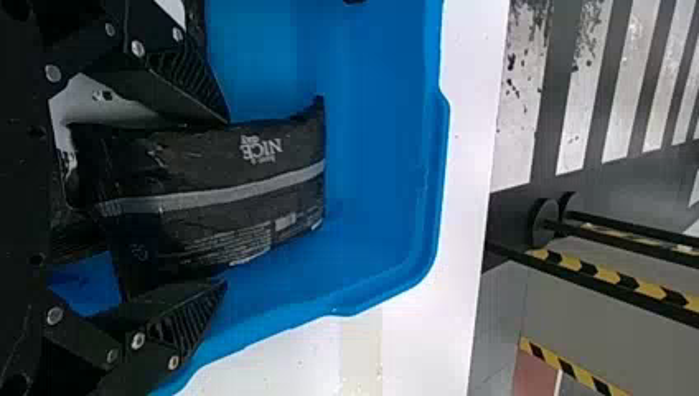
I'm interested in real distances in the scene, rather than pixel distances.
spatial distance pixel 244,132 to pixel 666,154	192.8 in
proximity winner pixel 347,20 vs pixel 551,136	Pixel 347,20
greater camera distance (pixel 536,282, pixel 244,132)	Pixel 536,282
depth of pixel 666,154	145.8 in
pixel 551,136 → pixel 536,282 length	36.7 in
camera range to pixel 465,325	17.0 in
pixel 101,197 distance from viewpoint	6.1 in
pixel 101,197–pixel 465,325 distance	15.9 in
